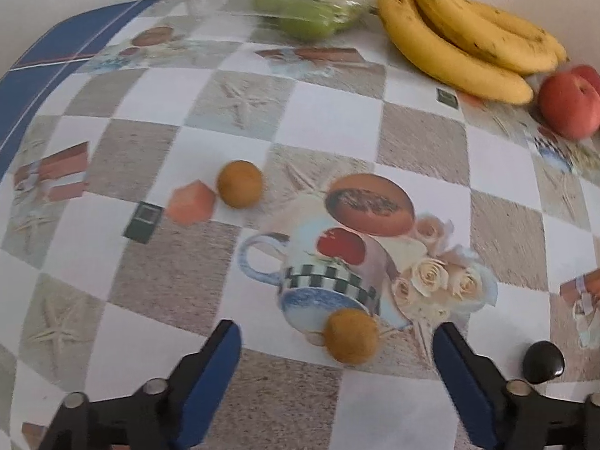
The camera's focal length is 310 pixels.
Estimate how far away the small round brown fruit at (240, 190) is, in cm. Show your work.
True size ≈ 2.5 cm
Edge pixels: (240, 160), (240, 208)
Size in pixels = 208 − 160 = 48 px
Distance from the camera = focal length × true size / size in pixels = 310 × 2.5 / 48 = 16.1 cm
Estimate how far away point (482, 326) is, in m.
0.155
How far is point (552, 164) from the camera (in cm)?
21.7
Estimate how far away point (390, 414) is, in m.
0.132
